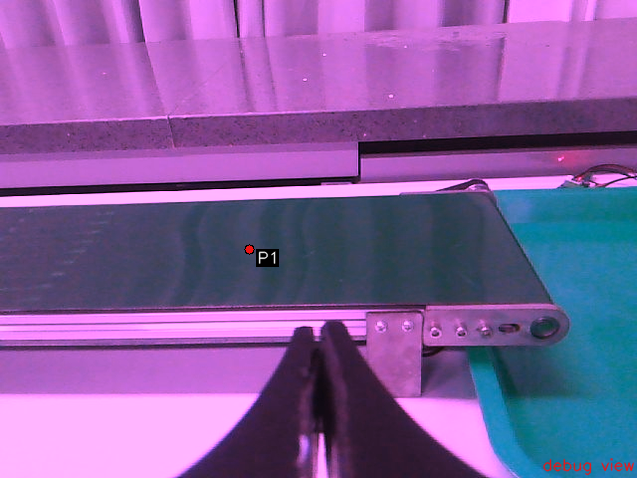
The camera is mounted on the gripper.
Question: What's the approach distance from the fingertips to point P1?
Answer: ~22.9 centimetres

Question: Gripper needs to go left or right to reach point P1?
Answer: Left

